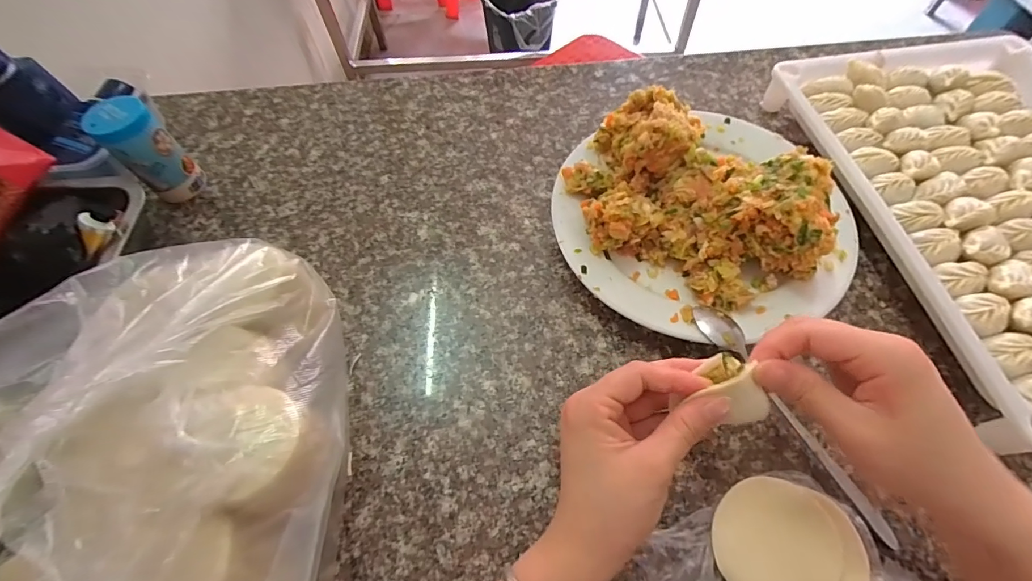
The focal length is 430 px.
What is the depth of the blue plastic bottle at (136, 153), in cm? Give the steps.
Endpoints: (96, 101), (199, 191)
Real size: about 12.8 cm
Size in pixels = sqrt((199 - 96)^2 + (191 - 101)^2) = 137 px
Distance from the camera = focal length * real size / size in pixels = 430 * 12.8 / 137 = 40.2 cm
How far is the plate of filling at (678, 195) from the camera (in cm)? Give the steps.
Endpoints: (551, 218), (854, 218)
Real size: about 25.3 cm
Size in pixels = 854 - 551 = 303 px
Distance from the camera = focal length * real size / size in pixels = 430 * 25.3 / 303 = 35.9 cm
